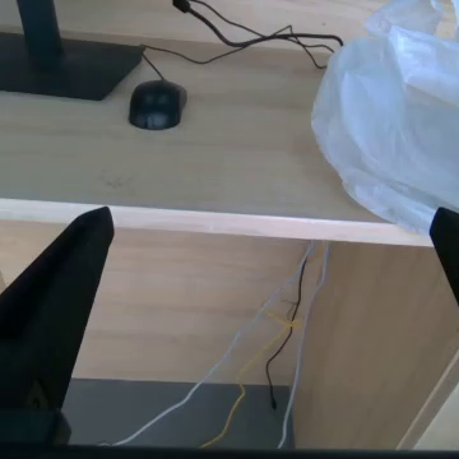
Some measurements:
To grasp the mouse at (157, 106), what opening width is needed? Tell me briefly. It's about 0.050 m across.
